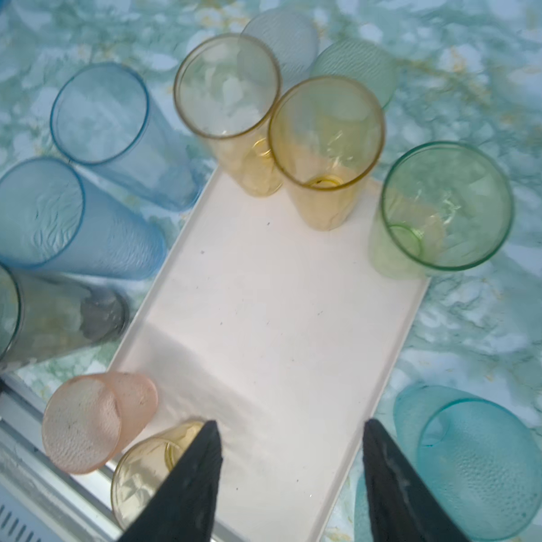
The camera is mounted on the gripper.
one word, left or right: which side of the tray seen at 270,326 is the tall blue tumbler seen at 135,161 on in the picture? Answer: Left.
Answer up or down. In the frame, which way is the tray seen at 270,326 from the tall blue tumbler? Answer: Down.
